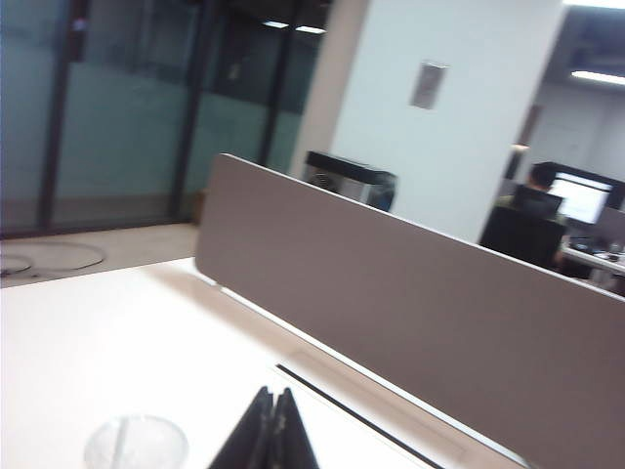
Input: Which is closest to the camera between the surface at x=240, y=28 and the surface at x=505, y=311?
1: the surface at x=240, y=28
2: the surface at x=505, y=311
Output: 2
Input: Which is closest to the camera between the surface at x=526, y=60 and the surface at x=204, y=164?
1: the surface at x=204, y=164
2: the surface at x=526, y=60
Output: 2
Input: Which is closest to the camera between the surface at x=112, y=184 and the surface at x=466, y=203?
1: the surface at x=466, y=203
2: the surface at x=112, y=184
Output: 1
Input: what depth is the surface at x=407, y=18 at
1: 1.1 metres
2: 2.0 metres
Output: 2
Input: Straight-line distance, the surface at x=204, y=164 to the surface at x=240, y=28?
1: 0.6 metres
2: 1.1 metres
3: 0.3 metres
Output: 2
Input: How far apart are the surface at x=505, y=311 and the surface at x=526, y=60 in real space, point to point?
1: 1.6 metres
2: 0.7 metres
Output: 1
